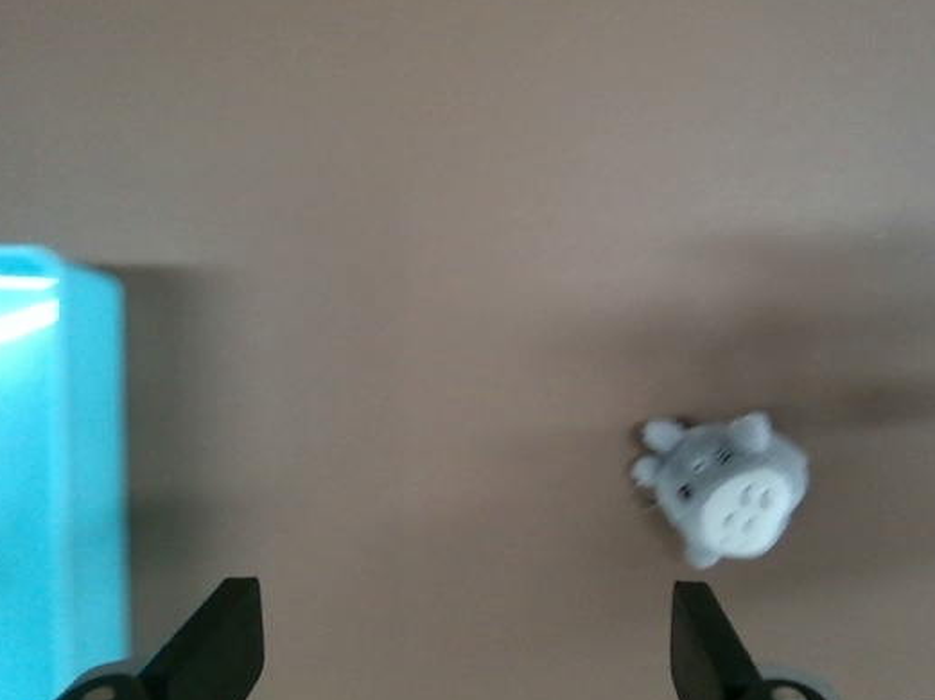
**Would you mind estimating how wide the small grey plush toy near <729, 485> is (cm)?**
9.7 centimeters

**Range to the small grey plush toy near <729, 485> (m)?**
0.426 meters

